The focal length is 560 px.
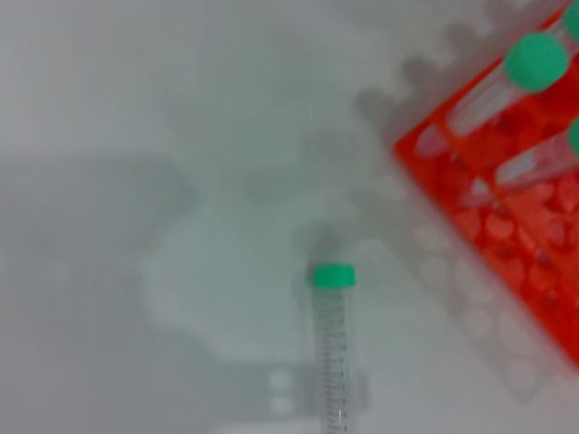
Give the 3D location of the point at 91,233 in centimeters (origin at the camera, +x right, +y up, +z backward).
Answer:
(-9.9, -0.8, -27.7)

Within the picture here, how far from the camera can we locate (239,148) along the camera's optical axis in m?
0.302

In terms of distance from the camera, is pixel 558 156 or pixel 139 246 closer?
pixel 558 156

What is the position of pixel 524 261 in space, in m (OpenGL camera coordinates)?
(0.128, -0.024, -0.308)

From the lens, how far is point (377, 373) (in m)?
0.296

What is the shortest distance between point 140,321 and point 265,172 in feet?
0.331

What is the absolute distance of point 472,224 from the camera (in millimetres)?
309

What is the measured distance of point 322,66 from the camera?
323mm

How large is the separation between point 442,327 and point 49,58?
9.94 inches

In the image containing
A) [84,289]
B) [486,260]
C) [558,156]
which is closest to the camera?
[558,156]

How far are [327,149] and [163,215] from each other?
97mm

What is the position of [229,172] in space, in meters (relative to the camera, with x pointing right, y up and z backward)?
(-0.032, 0.024, -0.298)

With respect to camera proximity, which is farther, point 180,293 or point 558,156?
point 180,293

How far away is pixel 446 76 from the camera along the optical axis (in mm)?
338

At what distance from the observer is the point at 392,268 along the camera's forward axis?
308 mm

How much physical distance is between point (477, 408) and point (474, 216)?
0.104 meters

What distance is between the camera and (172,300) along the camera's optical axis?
280mm

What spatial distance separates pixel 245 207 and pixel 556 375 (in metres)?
0.199

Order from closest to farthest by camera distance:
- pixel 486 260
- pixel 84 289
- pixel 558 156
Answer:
pixel 558 156, pixel 84 289, pixel 486 260

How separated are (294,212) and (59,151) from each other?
124mm

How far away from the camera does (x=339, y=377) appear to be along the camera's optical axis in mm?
291

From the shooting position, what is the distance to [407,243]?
1.025 ft

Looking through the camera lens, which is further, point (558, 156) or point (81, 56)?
point (81, 56)
